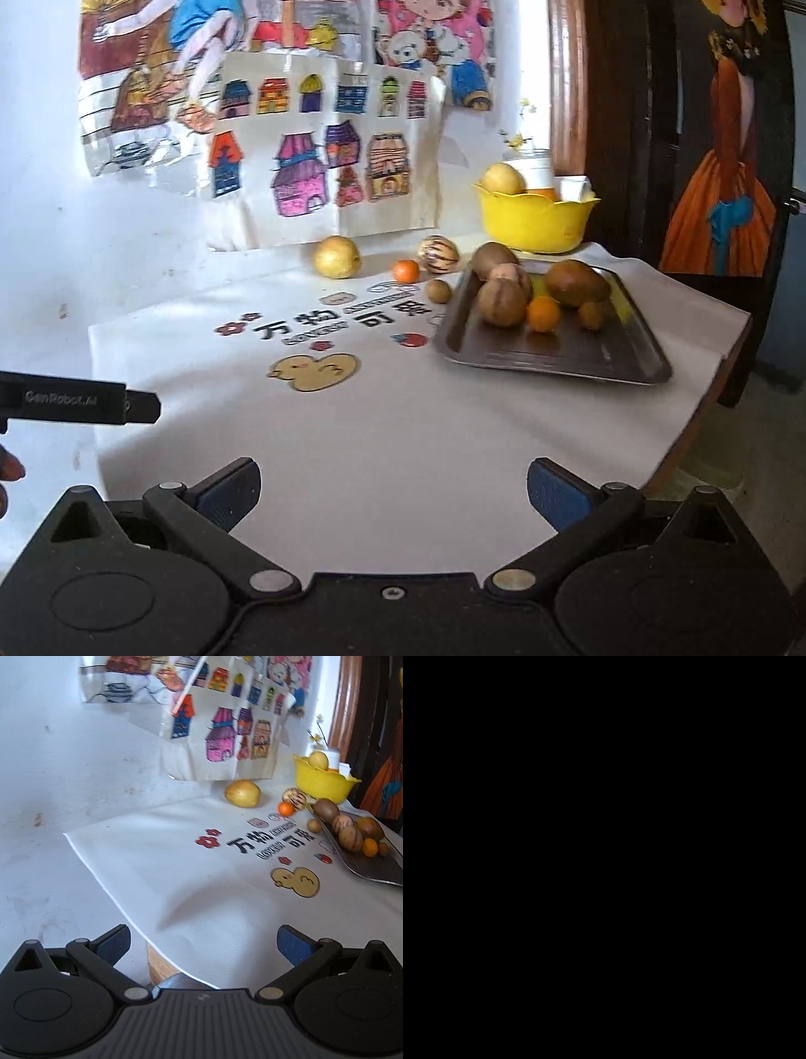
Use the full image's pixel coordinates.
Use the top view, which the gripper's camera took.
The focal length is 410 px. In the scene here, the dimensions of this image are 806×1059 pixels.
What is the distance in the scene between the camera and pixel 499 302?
37.8cm

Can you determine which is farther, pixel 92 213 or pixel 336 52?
pixel 336 52

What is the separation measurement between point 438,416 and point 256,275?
0.356 metres

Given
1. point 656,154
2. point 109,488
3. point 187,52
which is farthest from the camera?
point 656,154

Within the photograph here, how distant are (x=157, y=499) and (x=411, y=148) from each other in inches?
24.11

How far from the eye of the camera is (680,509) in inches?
2.67

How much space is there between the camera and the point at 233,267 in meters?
0.501

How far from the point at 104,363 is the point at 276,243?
26.4cm

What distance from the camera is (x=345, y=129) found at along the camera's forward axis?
0.516 m

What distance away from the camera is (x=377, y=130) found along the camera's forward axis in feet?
1.805

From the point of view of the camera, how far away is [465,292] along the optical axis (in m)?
0.448

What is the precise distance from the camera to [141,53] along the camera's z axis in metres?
0.321

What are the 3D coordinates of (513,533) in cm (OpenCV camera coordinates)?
(5.6, 10.0, 18.1)

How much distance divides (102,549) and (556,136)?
31.58 inches

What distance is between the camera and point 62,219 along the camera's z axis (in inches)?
13.42

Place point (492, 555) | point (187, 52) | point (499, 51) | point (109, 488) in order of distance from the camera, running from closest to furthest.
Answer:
1. point (492, 555)
2. point (109, 488)
3. point (187, 52)
4. point (499, 51)

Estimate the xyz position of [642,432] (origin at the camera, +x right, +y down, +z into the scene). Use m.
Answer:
(0.164, 0.068, 0.243)

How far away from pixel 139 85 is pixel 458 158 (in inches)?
19.75

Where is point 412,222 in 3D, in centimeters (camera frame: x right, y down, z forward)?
(1.6, -16.7, 64.4)

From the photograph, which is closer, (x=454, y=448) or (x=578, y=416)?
(x=454, y=448)

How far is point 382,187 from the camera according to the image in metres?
0.587

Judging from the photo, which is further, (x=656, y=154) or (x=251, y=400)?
(x=656, y=154)

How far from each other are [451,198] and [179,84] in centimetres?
46.5
